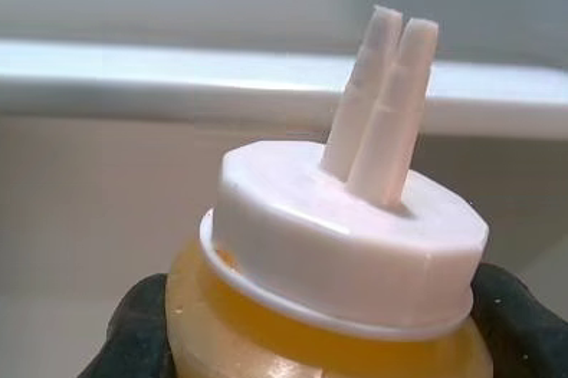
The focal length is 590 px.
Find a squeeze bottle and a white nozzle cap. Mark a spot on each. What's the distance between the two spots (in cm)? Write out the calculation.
Squeeze bottle: at (332, 360), depth ≈ 6.2 cm
White nozzle cap: at (370, 255), depth ≈ 5.7 cm
Gap across the image ≈ 1.1 cm
Depth gap = 6.2 − 5.7 = 0.5 cm
Straight-line distance = √(gap across the image² + depth gap²) = √(1.1² + 0.5²) = 1.2 cm
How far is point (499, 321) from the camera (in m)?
0.075
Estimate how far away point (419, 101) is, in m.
0.062
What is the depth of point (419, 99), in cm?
6.2
